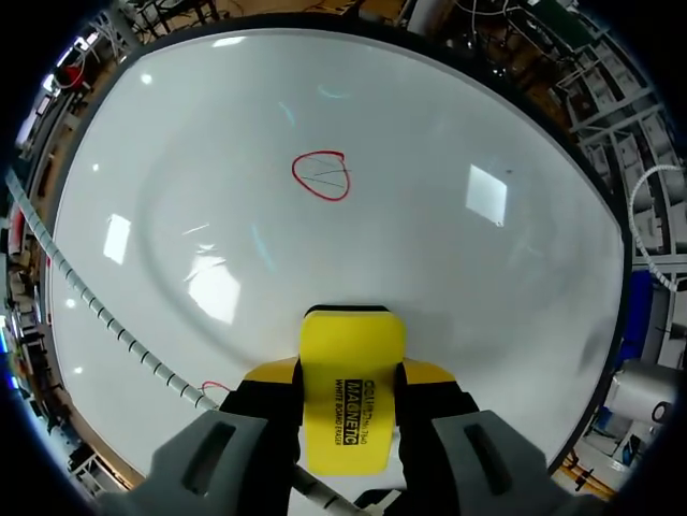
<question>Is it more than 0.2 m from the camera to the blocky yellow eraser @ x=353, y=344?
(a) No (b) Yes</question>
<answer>a</answer>
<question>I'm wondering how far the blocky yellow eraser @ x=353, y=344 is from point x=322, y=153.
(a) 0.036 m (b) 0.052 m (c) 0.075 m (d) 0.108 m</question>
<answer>d</answer>
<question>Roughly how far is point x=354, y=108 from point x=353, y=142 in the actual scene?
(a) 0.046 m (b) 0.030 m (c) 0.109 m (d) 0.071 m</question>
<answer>b</answer>
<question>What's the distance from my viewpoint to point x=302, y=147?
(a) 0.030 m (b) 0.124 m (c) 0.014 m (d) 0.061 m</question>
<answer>b</answer>
